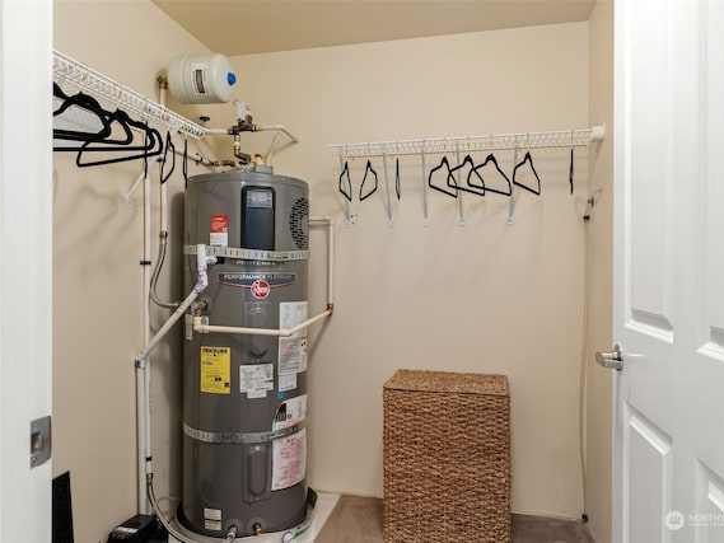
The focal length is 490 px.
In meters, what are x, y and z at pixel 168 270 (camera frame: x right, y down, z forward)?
(-0.93, -0.01, 2.33)

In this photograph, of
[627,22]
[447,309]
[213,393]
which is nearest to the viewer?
[627,22]

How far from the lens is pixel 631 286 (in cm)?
116

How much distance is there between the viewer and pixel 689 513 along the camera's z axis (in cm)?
86

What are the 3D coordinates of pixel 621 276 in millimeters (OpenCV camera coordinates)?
(634, 13, 1212)

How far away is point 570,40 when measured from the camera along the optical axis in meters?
2.36

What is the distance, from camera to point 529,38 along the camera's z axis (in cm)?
241

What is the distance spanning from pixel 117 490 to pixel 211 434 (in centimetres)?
42

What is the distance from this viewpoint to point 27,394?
0.58m

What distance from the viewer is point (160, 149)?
163 centimetres

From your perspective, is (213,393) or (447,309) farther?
(447,309)

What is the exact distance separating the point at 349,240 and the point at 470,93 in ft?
3.15

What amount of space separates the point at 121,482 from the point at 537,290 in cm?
205

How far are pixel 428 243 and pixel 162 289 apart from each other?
4.31 feet

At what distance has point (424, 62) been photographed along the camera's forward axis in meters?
2.52

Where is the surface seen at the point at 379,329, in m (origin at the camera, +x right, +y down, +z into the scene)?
(0.09, 0.31, 2.56)

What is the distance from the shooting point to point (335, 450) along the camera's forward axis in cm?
261

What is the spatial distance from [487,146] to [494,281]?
660mm

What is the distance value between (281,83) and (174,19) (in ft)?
1.97

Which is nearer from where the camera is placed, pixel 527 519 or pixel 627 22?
pixel 627 22

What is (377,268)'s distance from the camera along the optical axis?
2.57m

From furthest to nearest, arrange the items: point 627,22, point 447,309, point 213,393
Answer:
point 447,309 → point 213,393 → point 627,22
